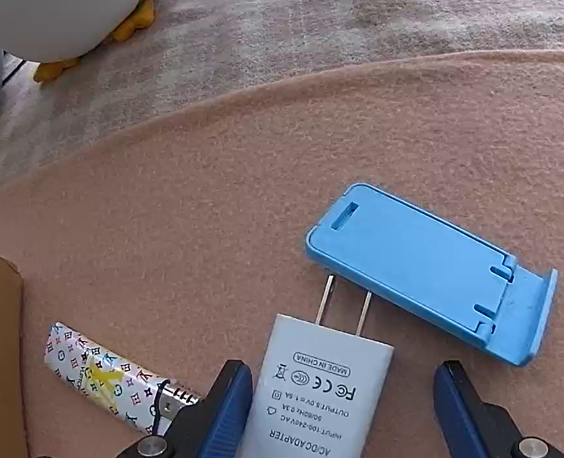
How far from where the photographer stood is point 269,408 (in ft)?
0.35

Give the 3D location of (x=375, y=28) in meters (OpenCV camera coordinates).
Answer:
(0.041, -0.098, 0.173)

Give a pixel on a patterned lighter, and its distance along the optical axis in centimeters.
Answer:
[112,386], 13.4 centimeters

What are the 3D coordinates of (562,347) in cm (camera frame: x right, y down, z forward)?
(9.1, 3.8, 10.4)

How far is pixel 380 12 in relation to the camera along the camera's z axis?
17.6 centimetres

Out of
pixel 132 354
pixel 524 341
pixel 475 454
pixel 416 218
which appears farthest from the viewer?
pixel 132 354

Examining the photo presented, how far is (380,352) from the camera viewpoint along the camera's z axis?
0.10 m

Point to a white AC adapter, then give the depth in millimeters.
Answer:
(317, 406), 103 millimeters

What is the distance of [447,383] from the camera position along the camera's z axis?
0.10 m

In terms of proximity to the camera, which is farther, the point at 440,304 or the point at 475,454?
the point at 440,304

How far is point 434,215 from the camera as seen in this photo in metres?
0.13

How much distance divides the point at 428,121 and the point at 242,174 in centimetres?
7.6

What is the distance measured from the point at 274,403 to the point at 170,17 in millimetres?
228

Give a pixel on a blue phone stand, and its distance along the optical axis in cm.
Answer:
(431, 279), 11.2 cm

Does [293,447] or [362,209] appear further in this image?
[362,209]

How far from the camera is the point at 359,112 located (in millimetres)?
155

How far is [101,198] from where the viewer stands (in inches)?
7.10

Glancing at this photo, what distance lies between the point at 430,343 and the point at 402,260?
0.03 metres

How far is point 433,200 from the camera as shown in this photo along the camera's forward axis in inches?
5.29

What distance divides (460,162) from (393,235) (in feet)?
0.14
